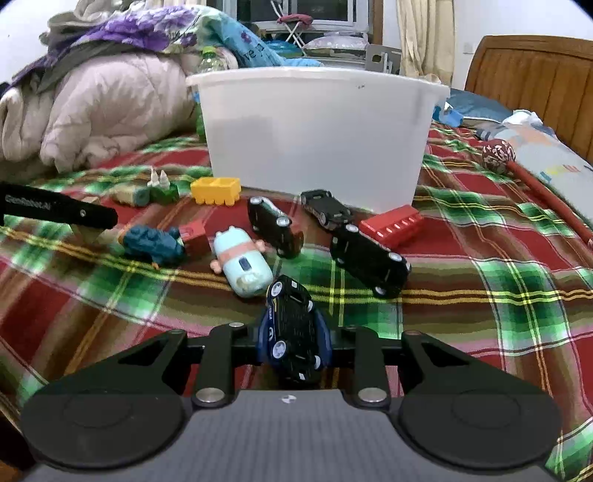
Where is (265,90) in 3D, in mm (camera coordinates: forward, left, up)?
(228, 25, 149)

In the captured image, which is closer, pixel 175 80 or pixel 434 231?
pixel 434 231

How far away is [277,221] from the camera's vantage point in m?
0.196

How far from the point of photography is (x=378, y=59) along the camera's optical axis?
1.679m

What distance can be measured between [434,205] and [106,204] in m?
0.394

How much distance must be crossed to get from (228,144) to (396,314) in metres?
0.242

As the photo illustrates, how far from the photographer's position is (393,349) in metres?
0.085

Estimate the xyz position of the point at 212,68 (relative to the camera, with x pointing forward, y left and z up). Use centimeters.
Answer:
(45.1, 16.0, 36.1)

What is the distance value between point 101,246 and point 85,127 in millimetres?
362

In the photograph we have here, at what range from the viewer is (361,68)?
179.6cm

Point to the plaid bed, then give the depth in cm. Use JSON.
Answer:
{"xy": [482, 297], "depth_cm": 16.5}

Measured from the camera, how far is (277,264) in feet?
0.667

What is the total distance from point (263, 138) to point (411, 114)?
0.479ft

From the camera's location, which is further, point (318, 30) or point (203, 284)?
point (318, 30)

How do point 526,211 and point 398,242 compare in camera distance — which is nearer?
point 398,242

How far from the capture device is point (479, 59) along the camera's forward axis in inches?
40.85

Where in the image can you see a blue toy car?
[293, 330]

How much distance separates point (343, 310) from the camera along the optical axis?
0.560 feet

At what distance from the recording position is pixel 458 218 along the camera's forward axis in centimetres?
26.8
